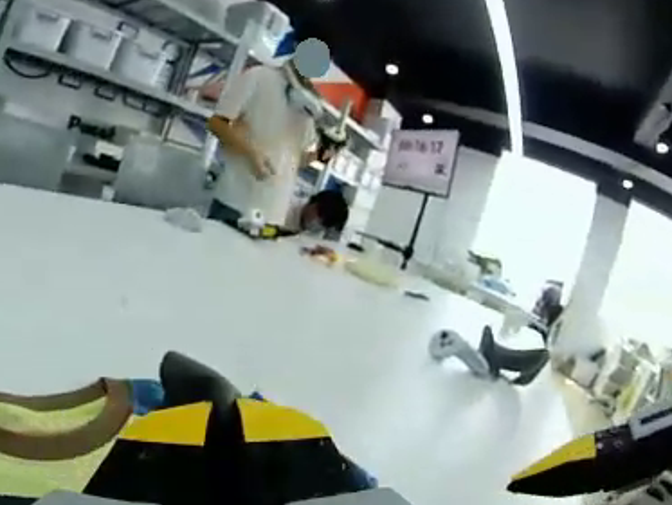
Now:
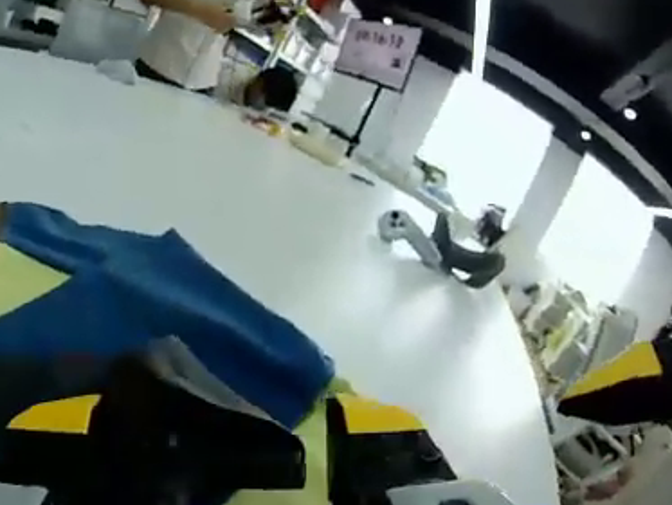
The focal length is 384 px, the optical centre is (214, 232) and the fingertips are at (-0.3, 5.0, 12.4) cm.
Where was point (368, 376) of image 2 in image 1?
[419, 484]
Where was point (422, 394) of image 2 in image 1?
[465, 494]
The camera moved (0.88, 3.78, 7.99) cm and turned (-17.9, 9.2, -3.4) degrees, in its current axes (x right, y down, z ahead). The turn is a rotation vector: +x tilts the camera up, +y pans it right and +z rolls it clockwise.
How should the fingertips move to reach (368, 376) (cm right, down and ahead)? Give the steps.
Same point in image 1: (419, 484)
Lens distortion: too large to triangulate
Estimated depth ≈ 22.5 cm
Right of the camera ≈ 10.1 cm
Down from the camera ≈ 9.5 cm
From the fingertips = (right, down, depth) - fingertips = (10.1, 9.5, 22.5) - (-0.3, 5.0, 12.4) = (10.4, 4.5, 10.1) cm
Would closing now pinch that exact spot? no
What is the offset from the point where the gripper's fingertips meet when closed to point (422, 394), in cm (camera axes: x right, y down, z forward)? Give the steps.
Same point in image 1: (465, 494)
Lens distortion: too large to triangulate
Estimated depth ≈ 22.9 cm
Right of the camera ≈ 15.0 cm
Down from the camera ≈ 11.7 cm
From the fingertips = (right, down, depth) - fingertips = (15.0, 11.7, 22.9) - (-0.3, 5.0, 12.4) = (15.3, 6.7, 10.5) cm
Would closing now pinch that exact spot? no
